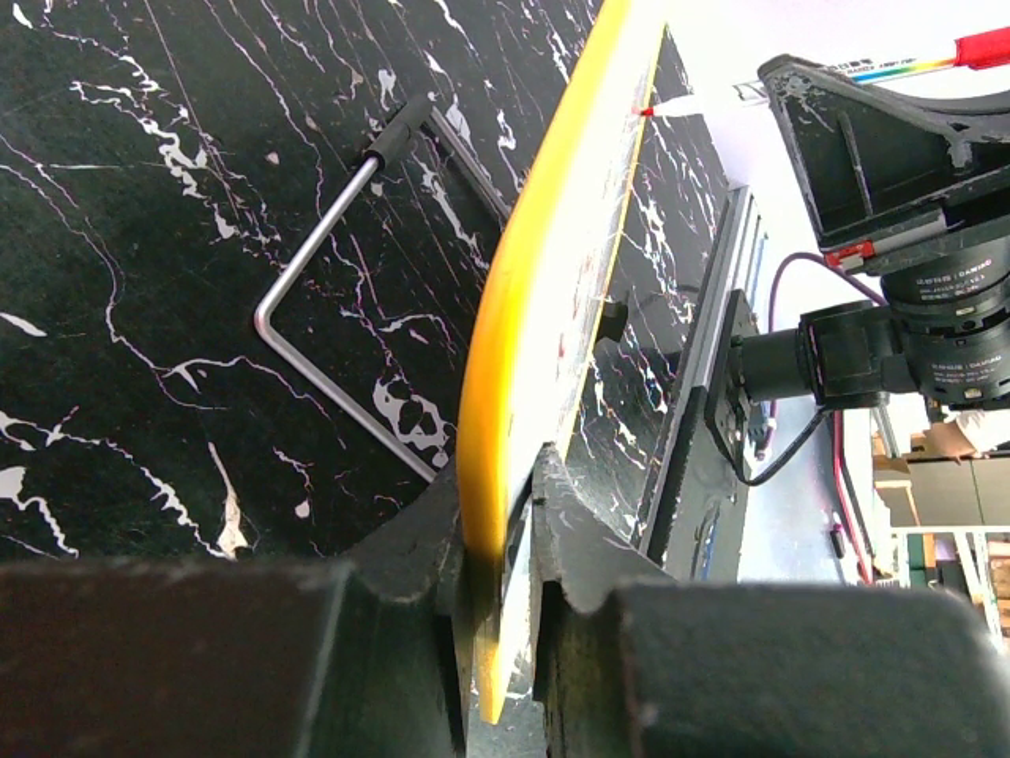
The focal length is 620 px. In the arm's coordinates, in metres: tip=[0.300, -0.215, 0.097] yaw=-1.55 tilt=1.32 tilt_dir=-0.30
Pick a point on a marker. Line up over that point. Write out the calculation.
Marker: at (980, 51)
Going straight down, the gripper lands at: (288, 493)
Error right in the image ≈ 0.158 m
Error up in the image ≈ 0.178 m
Image right, in the arm's axes = (cos(yaw), sin(yaw)) = (cos(-1.55), sin(-1.55)) = (0.021, -1.000)
Image up, in the arm's axes = (-sin(yaw), cos(yaw)) = (1.000, 0.021)
Move = error right · image right + error up · image up = 0.158 · (0.021, -1.000) + 0.178 · (1.000, 0.021) = (0.181, -0.154) m
Goal = tip + move = (0.300, -0.215) + (0.181, -0.154) = (0.481, -0.369) m
Distance to move = √(0.181² + (-0.154)²) = 0.238 m
Lined up before moving (within 0.02 m)? 0.238 ≥ 0.02, so no
